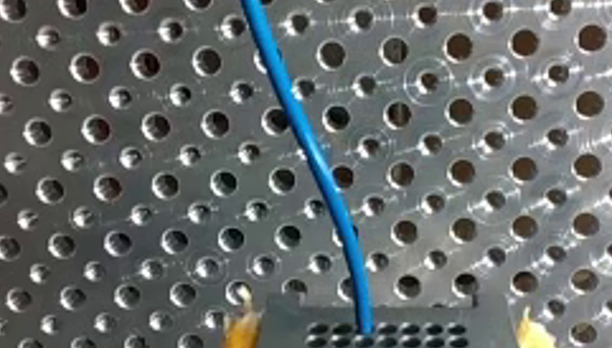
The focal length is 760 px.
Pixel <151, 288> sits 0.277 metres from the camera.
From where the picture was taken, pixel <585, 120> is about 0.239 metres away.
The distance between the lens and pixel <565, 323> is 0.256 metres.
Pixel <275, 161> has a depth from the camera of 0.258 metres.
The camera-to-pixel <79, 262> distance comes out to 0.278 metres.
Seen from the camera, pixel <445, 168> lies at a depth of 0.249 metres.
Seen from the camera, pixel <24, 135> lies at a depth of 0.269 metres.
